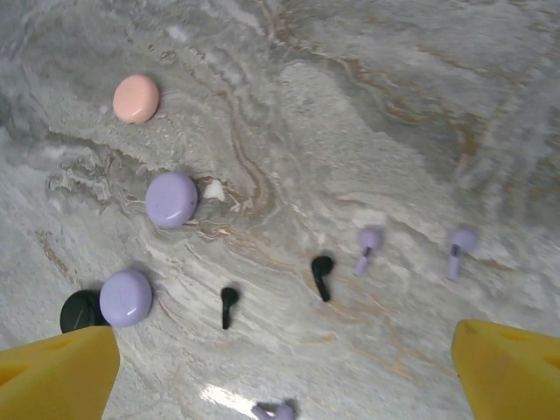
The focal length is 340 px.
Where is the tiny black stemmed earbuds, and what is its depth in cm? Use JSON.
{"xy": [322, 276], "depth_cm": 24.3}
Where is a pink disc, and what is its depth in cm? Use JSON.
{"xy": [136, 98], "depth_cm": 32.7}
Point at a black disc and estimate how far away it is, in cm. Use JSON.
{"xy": [80, 311], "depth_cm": 30.4}
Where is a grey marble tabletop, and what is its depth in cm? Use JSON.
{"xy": [394, 105], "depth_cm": 25.3}
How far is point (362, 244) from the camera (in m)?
0.235
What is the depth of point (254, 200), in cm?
28.2
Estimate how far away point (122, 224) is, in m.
0.331
